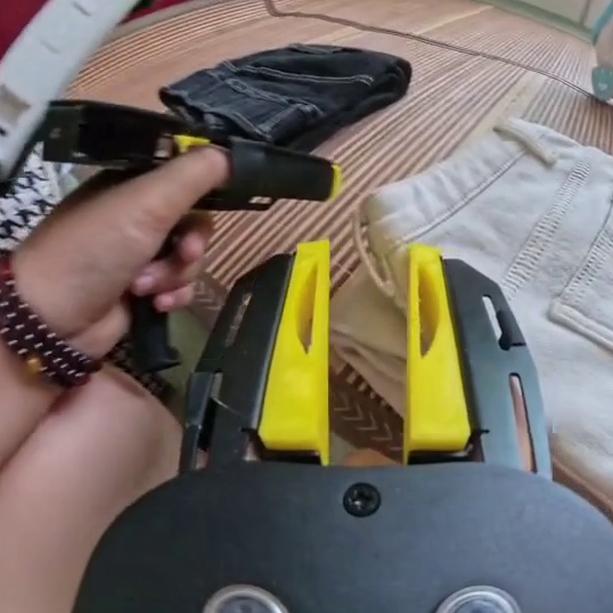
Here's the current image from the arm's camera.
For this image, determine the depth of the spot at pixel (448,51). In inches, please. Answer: Approximately 17.5 inches
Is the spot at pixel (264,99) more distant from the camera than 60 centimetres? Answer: No
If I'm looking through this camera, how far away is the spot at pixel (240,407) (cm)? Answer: Approximately 7.3 centimetres
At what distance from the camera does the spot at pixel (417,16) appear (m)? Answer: Approximately 0.585 metres
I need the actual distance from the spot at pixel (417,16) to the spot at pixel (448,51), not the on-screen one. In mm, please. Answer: Approximately 314 millimetres
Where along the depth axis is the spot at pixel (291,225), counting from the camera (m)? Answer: Approximately 0.289 metres
